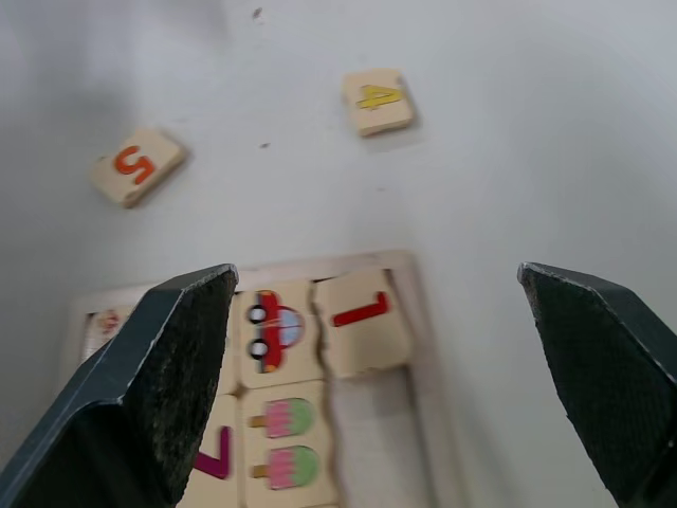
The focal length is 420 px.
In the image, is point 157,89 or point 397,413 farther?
point 157,89

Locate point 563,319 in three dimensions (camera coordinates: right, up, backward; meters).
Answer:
(0.046, -0.014, -0.085)

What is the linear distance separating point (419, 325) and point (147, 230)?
0.11 meters

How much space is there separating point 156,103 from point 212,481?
163 millimetres

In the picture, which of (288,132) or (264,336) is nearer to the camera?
(264,336)

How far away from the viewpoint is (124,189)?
0.17 m

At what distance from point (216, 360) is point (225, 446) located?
52mm

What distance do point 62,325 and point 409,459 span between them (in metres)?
0.13

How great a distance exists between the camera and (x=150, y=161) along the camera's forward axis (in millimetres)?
173

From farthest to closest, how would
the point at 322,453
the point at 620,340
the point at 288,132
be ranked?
the point at 288,132
the point at 322,453
the point at 620,340

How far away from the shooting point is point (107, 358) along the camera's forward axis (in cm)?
6.0

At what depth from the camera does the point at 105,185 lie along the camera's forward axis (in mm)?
169

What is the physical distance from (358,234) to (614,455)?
0.344ft

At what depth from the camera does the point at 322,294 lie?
0.14 m

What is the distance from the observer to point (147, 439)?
0.196ft

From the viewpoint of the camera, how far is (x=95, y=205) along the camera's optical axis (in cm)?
17.2

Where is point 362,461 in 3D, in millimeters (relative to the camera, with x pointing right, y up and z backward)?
(7, -62, -122)

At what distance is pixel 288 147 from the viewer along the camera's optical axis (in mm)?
178

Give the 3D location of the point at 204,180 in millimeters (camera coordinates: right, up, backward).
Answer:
(-56, 30, -173)

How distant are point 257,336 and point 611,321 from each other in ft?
0.34

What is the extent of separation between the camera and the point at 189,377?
7.3 centimetres

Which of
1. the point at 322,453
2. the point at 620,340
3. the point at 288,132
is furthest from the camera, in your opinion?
the point at 288,132

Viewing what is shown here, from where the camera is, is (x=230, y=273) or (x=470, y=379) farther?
(x=470, y=379)
